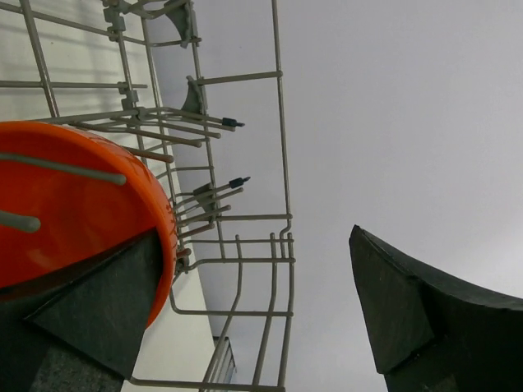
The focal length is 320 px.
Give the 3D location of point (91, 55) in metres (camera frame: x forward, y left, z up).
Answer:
(0.271, 0.142, 0.118)

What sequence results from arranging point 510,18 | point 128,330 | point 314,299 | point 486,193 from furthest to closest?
point 314,299
point 486,193
point 510,18
point 128,330

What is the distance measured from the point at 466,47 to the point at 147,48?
0.362m

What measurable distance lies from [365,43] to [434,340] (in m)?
0.400

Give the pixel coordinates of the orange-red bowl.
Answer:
(73, 197)

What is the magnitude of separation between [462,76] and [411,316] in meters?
0.409

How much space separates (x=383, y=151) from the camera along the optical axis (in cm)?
43.7

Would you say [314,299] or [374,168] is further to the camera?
[314,299]

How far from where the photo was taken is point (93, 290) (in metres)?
0.091

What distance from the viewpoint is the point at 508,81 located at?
382mm

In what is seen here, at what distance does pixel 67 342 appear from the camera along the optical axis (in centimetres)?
8.0

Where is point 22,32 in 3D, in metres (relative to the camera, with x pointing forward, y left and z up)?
(0.206, 0.152, 0.104)

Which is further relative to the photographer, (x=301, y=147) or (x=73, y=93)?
(x=301, y=147)

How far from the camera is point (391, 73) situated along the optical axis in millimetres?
401

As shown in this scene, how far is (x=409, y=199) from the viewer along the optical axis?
455mm

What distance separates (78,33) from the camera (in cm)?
25.7

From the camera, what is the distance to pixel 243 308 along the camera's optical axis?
578 mm

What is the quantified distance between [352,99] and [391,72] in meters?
0.057
